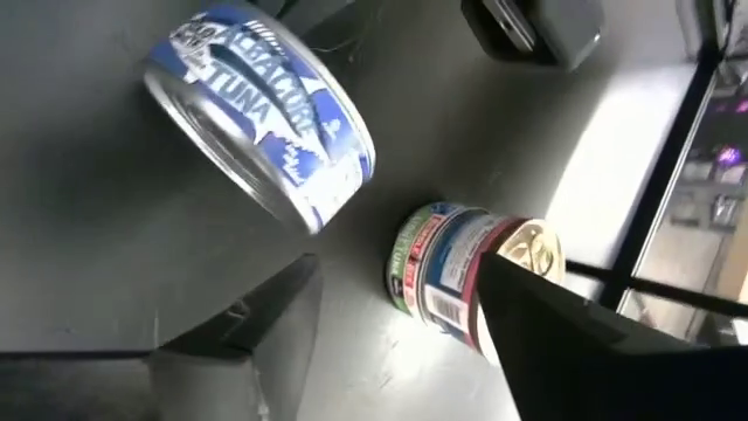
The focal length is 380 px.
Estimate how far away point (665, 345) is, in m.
0.06
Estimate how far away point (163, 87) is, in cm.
10.5
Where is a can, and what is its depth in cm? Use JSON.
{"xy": [253, 97], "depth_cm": 10.1}
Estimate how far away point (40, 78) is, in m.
0.14
